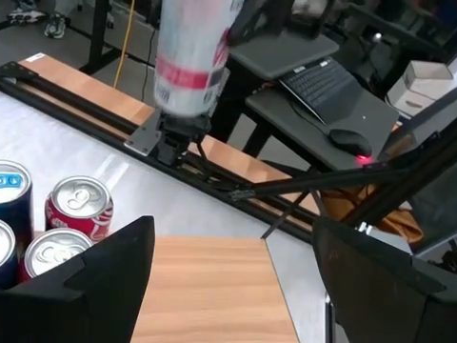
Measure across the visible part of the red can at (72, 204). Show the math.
True size: about 6.0 cm
Opposite edges: (47, 198), (111, 214)
Size in pixels = sqrt((111 - 47)^2 + (214 - 198)^2) = 66 px
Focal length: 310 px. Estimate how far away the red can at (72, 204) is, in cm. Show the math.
Distance from the camera = focal length * true size / size in pixels = 310 * 6.0 / 66 = 28.2 cm
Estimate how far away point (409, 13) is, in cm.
290.7
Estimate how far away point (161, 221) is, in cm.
51.5
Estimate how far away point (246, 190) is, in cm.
56.4
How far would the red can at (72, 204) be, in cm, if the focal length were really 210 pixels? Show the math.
Distance from the camera = focal length * true size / size in pixels = 210 * 6.0 / 66 = 19.1 cm
